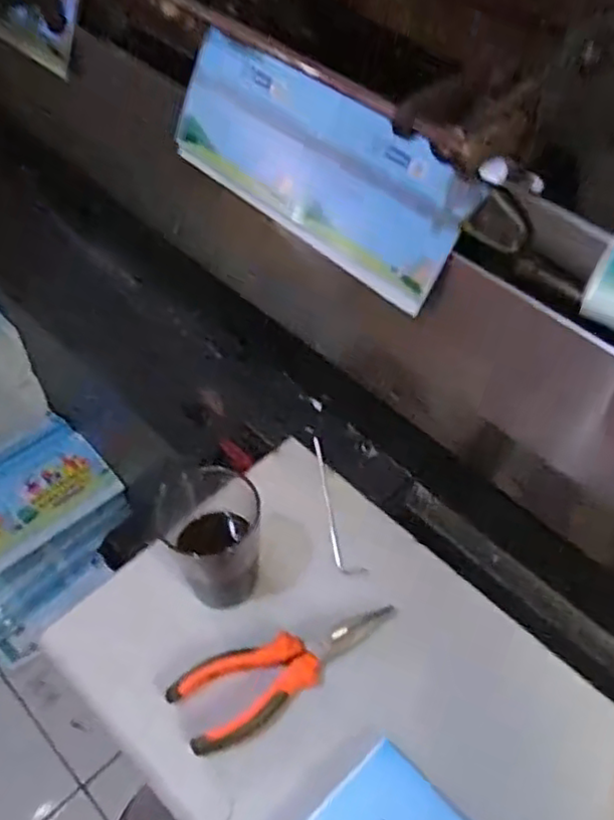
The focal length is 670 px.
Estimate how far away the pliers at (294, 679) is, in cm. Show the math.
Edges: (192, 751), (395, 610)
Physical size across the view ≈ 16.6 cm
Size in pixels = √((395 − 192)² + (751 − 610)²) = 247 px
Distance = focal length × physical size / size in pixels = 670 × 16.6 / 247 = 45.0 cm
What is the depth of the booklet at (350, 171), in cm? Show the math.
Edges: (193, 72), (451, 253)
Physical size across the view ≈ 26.3 cm
Size in pixels = √((451 − 193)² + (253 − 72)²) = 315 px
Distance = focal length × physical size / size in pixels = 670 × 26.3 / 315 = 55.9 cm
